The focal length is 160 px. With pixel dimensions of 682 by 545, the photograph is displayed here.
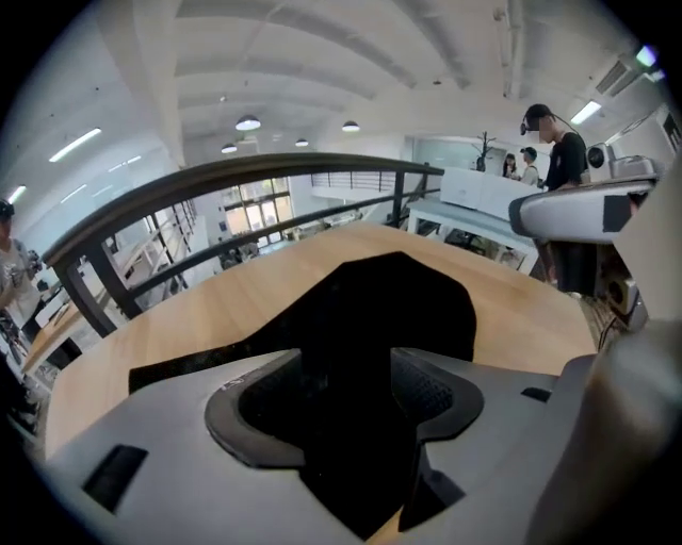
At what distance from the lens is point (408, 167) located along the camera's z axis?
2.980ft

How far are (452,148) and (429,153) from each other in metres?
0.807

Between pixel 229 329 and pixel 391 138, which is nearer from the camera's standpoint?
pixel 229 329

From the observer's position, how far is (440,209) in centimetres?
89.4

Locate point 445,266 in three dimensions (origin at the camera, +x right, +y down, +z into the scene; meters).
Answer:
(0.230, -0.009, 0.336)

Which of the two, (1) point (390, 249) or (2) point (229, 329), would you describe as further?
(1) point (390, 249)

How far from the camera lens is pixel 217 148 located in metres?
3.749

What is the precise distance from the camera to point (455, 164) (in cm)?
416.2

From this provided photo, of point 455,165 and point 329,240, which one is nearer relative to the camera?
point 329,240

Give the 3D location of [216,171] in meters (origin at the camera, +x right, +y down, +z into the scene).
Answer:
(-0.316, -0.243, 0.297)

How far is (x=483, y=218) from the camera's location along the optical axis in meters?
0.751

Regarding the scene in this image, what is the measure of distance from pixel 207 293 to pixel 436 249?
0.562 metres

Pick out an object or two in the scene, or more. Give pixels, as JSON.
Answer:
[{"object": "black bag", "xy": [401, 302]}]

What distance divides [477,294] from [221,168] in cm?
63.5

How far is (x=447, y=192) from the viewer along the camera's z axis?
3.147ft

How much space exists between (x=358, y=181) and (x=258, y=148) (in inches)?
153.91

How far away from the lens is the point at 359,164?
24.45 inches

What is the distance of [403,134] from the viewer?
408.6 centimetres
